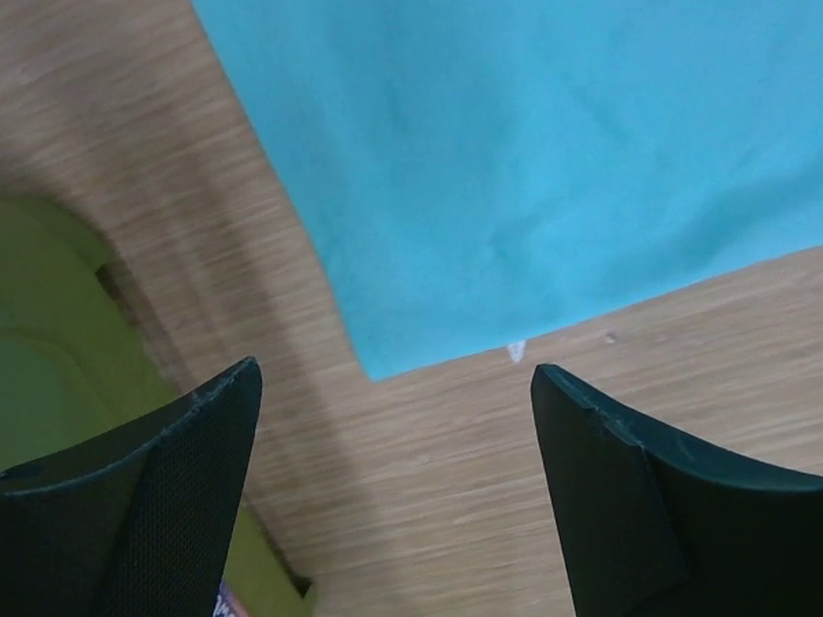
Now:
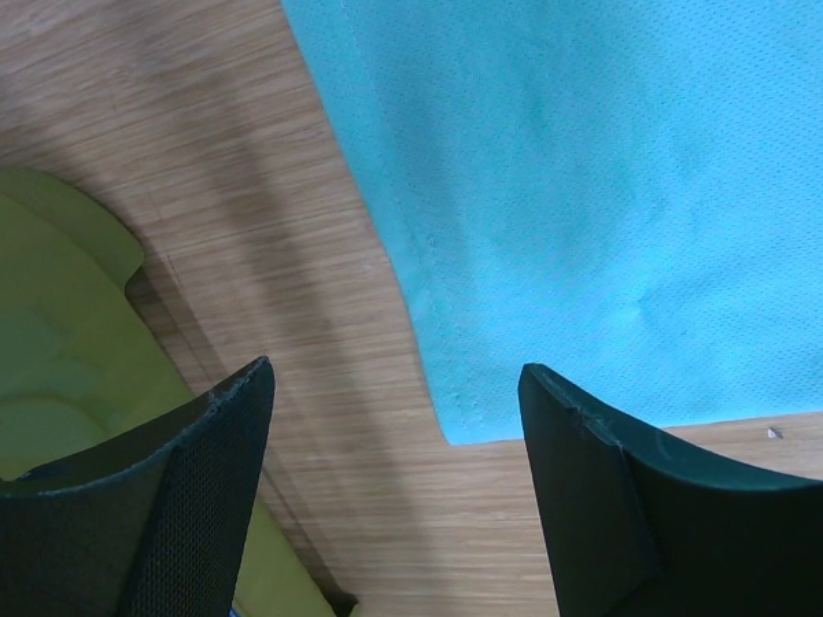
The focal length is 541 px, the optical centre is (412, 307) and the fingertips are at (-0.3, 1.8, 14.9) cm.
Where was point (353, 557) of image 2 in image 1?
[304, 533]
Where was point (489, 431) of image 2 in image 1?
[401, 363]
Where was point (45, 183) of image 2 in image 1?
[26, 201]
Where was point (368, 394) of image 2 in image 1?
[302, 356]
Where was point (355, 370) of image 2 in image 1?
[289, 335]
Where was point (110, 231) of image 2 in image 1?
[82, 232]
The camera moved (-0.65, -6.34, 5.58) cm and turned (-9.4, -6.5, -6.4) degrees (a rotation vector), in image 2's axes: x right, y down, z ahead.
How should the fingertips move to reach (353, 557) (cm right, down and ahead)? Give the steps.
Match in image 1: (304, 533)
Lens distortion: small
With the camera's turn undone = (304, 533) rotated by (9.4, 6.5, 6.4) degrees = (352, 423)
Parallax in y = 423 - 557 = -134 px
Pixels from centre = 423 - 307 = 116 px
Depth = (focal length * move down - pixels from centre * move ahead) / parallax = (541 * (-6.34) - 116 * 5.58) / (-134) = (-3429.94 - 647.28) / (-134) = -4077.22 / (-134) = 30.4 cm
Right of the camera ≈ -3.4 cm
Down from the camera ≈ 14.2 cm
From the fingertips = (right, down, depth) - fingertips = (-3.4, 14.2, 30.4) - (-0.3, 1.8, 14.9) = (-3.1, 12.4, 15.5) cm
Between the fingers? no
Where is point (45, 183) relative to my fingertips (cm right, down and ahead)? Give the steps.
Match in image 1: (26, 201)
Lens distortion: small
With the camera's turn undone = (26, 201) rotated by (9.4, 6.5, 6.4) degrees = (114, 77)
Parallax in y = 77 - 183 = -106 px
Pixels from centre = 77 - 307 = -230 px
Depth = (focal length * move down - pixels from centre * move ahead) / parallax = (541 * (-6.34) - (-230) * 5.58) / (-106) = (-3429.94 - (-1283.4)) / (-106) = -2146.54 / (-106) = 20.3 cm
Right of the camera ≈ -14.0 cm
Down from the camera ≈ -4.7 cm
From the fingertips = (right, down, depth) - fingertips = (-14.0, -4.7, 20.3) - (-0.3, 1.8, 14.9) = (-13.7, -6.5, 5.4) cm
Between the fingers? no
